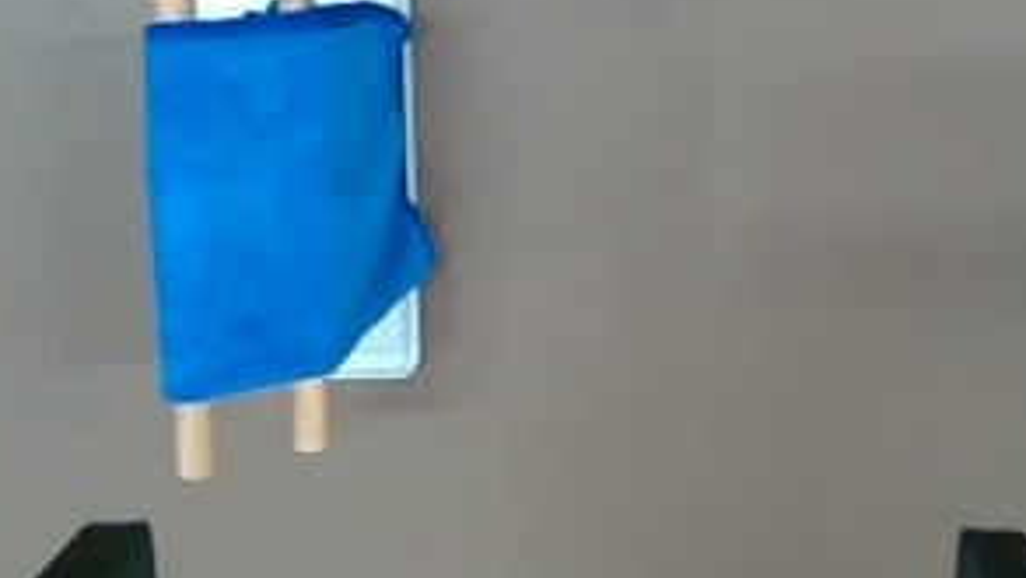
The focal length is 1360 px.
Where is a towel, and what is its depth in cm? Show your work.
Position in the image: (292, 232)
Edges: (277, 12), (301, 379)
Apparent size = √((301 - 277)² + (379 - 12)²) = 368 px
Real size ≈ 15.1 cm
Distance = focal length · real size / apparent size = 1360 · 15.1 / 368 = 55.8 cm
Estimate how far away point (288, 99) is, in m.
0.546
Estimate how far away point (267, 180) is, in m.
0.545
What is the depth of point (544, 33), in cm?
66.0
